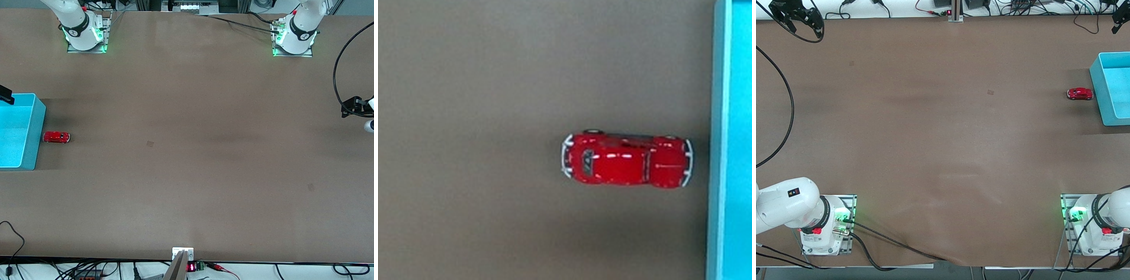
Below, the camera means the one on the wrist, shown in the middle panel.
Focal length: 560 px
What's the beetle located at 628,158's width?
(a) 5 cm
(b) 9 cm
a
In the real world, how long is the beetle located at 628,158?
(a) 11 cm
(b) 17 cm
a
